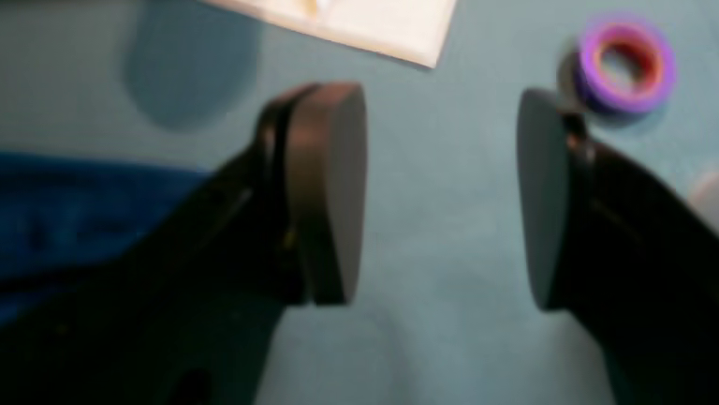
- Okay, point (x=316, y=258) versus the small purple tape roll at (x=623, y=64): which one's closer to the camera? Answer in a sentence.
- When point (x=316, y=258) and the small purple tape roll at (x=623, y=64) are compared by distance to the camera, the closer is point (x=316, y=258).
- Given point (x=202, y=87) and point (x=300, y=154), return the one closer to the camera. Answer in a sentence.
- From the camera's viewpoint, the closer of point (x=202, y=87) and point (x=300, y=154) is point (x=300, y=154).
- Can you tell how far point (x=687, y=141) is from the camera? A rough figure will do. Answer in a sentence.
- The z-distance from the camera to point (x=687, y=141) is 25cm.
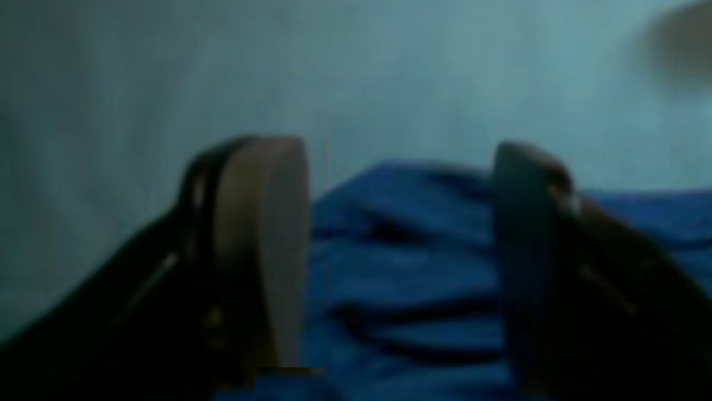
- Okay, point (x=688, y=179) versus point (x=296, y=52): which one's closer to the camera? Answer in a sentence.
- When point (x=688, y=179) and point (x=296, y=52) are compared by distance to the camera, the closer is point (x=688, y=179).
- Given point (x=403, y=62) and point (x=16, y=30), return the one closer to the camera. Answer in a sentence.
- From the camera's viewpoint, the closer of point (x=403, y=62) and point (x=16, y=30) is point (x=403, y=62).
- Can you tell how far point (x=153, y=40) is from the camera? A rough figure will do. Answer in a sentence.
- The z-distance from the camera to point (x=153, y=40) is 43cm.
